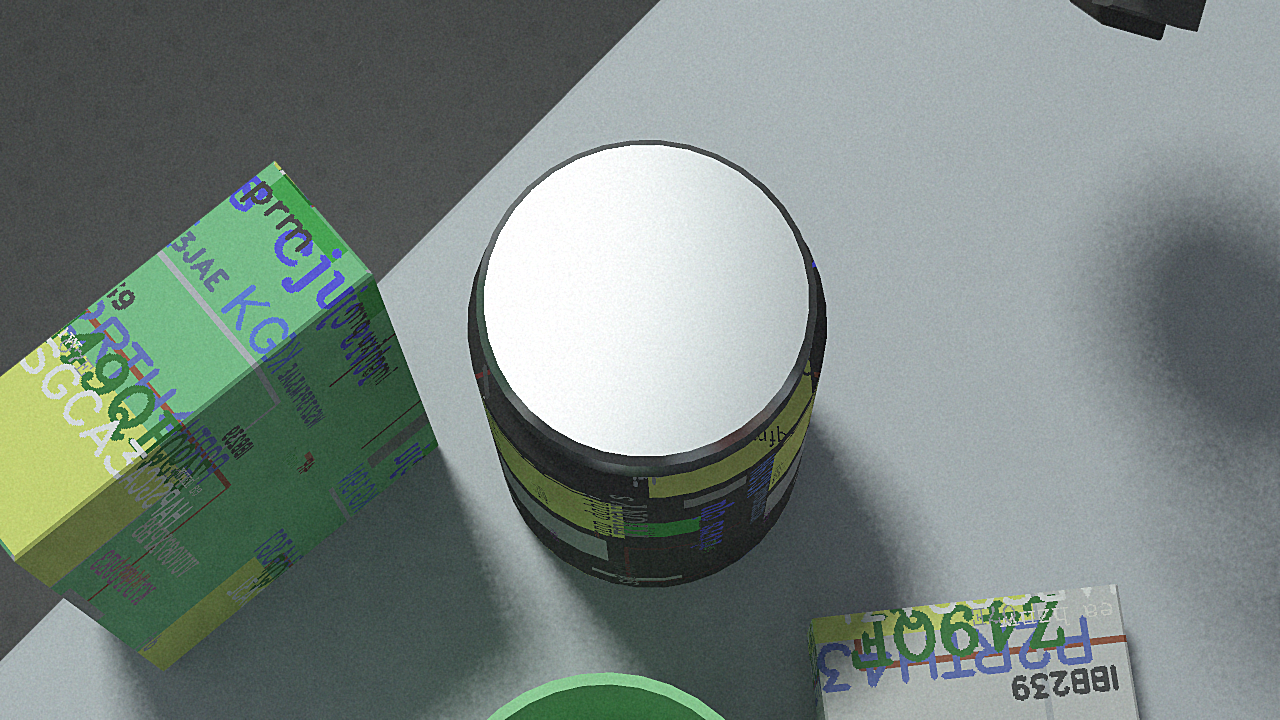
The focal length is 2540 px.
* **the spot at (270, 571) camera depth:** 0.709 m
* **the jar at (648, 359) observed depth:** 0.583 m
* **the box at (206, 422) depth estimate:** 0.567 m
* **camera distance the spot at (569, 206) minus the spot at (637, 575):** -0.101 m
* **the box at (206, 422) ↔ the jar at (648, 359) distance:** 0.101 m
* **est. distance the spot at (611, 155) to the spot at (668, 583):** 0.157 m
